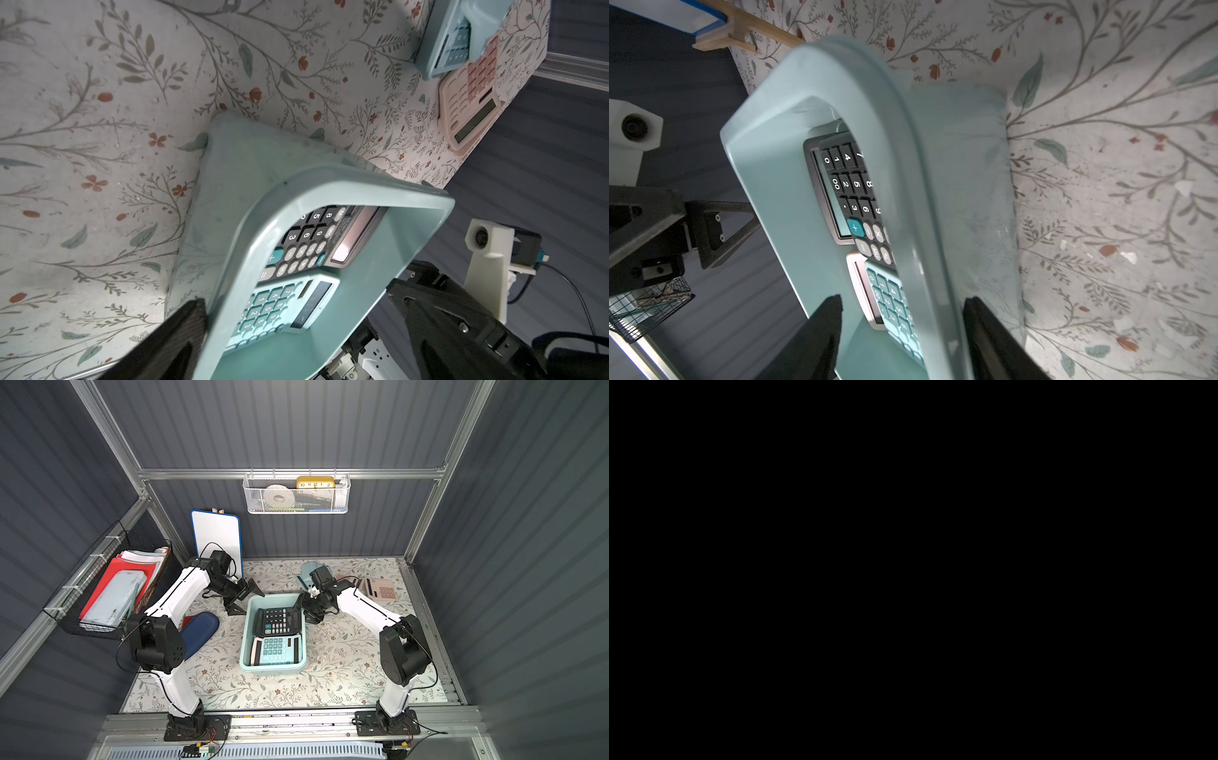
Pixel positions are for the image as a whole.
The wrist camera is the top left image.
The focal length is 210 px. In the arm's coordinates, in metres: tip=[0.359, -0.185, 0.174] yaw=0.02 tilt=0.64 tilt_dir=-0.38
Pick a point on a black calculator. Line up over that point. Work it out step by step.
Black calculator: at (306, 237)
Spot straight below the gripper: (209, 155)
Gap right in the image ≈ 0.054 m
Gap up in the image ≈ -0.069 m
Image right, in the arm's axes = (cos(yaw), sin(yaw)) = (cos(0.02), sin(0.02)) = (1.000, 0.020)
Image up, in the arm's axes = (-sin(yaw), cos(yaw)) = (-0.020, 1.000)
Move = gap right * image right + gap up * image up = 0.054 * (1.000, 0.020) + (-0.069) * (-0.020, 1.000) = (0.055, -0.068) m
Target = tip + move = (0.359, -0.185) + (0.055, -0.068) = (0.414, -0.253) m
Distance to move = sqrt(0.055^2 + (-0.068)^2) = 0.087 m
Lined up before moving (within 0.02 m)? 0.087 >= 0.02, so no
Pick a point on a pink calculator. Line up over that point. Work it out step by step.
Pink calculator: at (470, 107)
Spot straight below the gripper: (209, 155)
Gap right in the image ≈ 0.434 m
Gap up in the image ≈ -0.042 m, ignoring height (the point only appears above the landing spot because of the viewpoint)
Image right, in the arm's axes = (cos(yaw), sin(yaw)) = (cos(0.02), sin(0.02)) = (1.000, 0.020)
Image up, in the arm's axes = (-sin(yaw), cos(yaw)) = (-0.020, 1.000)
Move = gap right * image right + gap up * image up = 0.434 * (1.000, 0.020) + (-0.042) * (-0.020, 1.000) = (0.435, -0.033) m
Target = tip + move = (0.359, -0.185) + (0.435, -0.033) = (0.794, -0.218) m
Distance to move = sqrt(0.435^2 + (-0.033)^2) = 0.436 m
Lined up before moving (within 0.02 m)? 0.436 >= 0.02, so no
